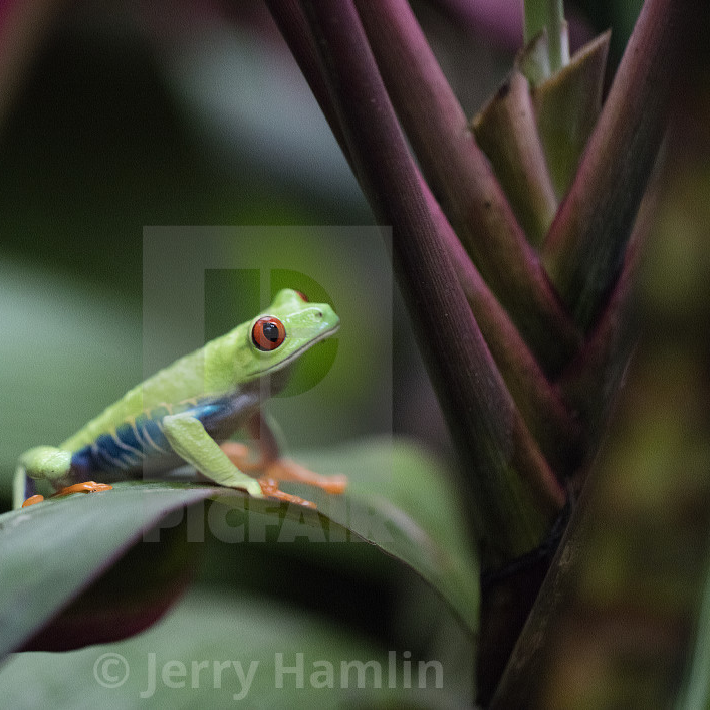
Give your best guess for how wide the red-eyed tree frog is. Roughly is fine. 22mm
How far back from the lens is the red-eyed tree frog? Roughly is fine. 131mm
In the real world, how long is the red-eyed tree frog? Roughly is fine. 52mm
